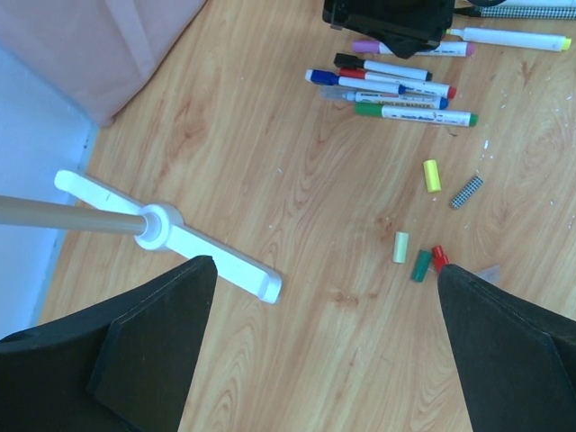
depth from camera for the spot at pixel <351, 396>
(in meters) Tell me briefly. Somewhere near 0.401 m.
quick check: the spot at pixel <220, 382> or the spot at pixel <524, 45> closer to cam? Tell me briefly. The spot at pixel <524, 45>, I think.
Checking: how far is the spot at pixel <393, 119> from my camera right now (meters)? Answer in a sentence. Its depth is about 0.393 m.
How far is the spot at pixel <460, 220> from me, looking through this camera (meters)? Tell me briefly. Around 0.360 m.
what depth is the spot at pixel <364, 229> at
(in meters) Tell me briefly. Roughly 0.402 m from the viewpoint.
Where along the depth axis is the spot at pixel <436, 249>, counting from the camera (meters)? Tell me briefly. About 0.361 m from the camera.
